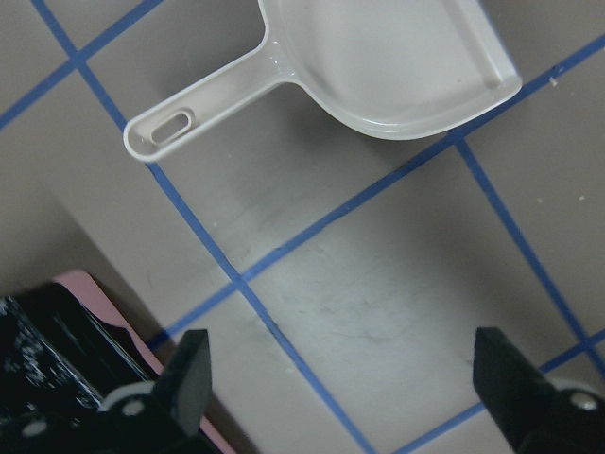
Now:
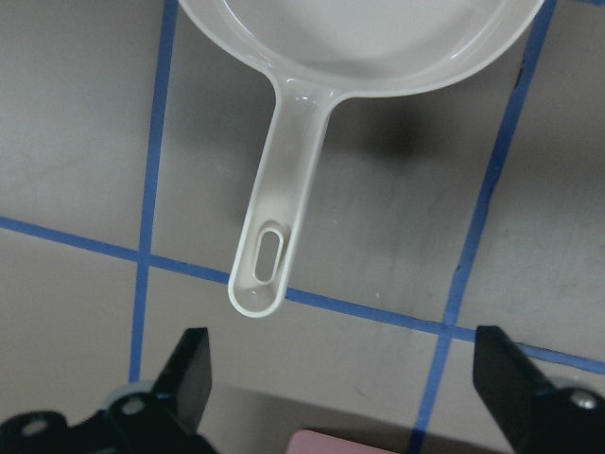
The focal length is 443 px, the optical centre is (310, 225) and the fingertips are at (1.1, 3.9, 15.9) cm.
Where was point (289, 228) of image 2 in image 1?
[199, 125]
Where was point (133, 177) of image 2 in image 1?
[123, 1]
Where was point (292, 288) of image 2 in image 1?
[163, 171]
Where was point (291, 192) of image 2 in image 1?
[217, 105]
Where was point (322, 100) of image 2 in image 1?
[284, 72]
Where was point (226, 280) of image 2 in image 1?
[122, 127]
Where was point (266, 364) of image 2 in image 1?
[99, 206]
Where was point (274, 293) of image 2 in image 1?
[157, 152]
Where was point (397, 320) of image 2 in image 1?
[214, 250]
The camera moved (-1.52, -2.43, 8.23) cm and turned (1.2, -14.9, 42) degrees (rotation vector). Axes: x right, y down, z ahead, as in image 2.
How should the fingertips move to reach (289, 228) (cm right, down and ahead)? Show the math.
Same point in image 1: (199, 125)
Lens distortion: small
With the camera's turn undone = (199, 125) rotated by (-1.2, 14.9, -42) degrees = (274, 194)
Shift in y = 194 − 228 = -34 px
Pixels from centre = 194 − 225 = -31 px
Depth = (focal length × move down − pixels from centre × move ahead) / shift = (443 × (-2.43) − (-31) × 8.23) / (-34) = (-1076.49 − (-255.13)) / (-34) = -821.36 / (-34) = 24.2 cm
Right of the camera = (x − centre x) × depth / focal length = (289 − 310) × 24.2 / 443 = -1.1 cm
Down from the camera = (y − centre y) × depth / focal length = (228 − 225) × 24.2 / 443 = 0.2 cm
From the fingertips = (right, down, depth) − fingertips = (-1.1, 0.2, 24.2) − (1.1, 3.9, 15.9) = (-2.2, -3.7, 8.3) cm
Would closing now pinch that exact spot? no
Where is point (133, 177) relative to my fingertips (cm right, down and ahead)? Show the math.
Same point in image 1: (123, 1)
Lens distortion: small, but the shift is too small to rely on once the turn is undone
Depth by eye ≈ 32.8 cm
Right of the camera = (x − centre x) × depth / focal length = (133 − 310) × 32.8 / 443 = -13.1 cm
Down from the camera = (y − centre y) × depth / focal length = (177 − 225) × 32.8 / 443 = -3.6 cm
From the fingertips = (right, down, depth) − fingertips = (-13.1, -3.6, 32.8) − (1.1, 3.9, 15.9) = (-14.2, -7.5, 16.9) cm
Would closing now pinch that exact spot? no
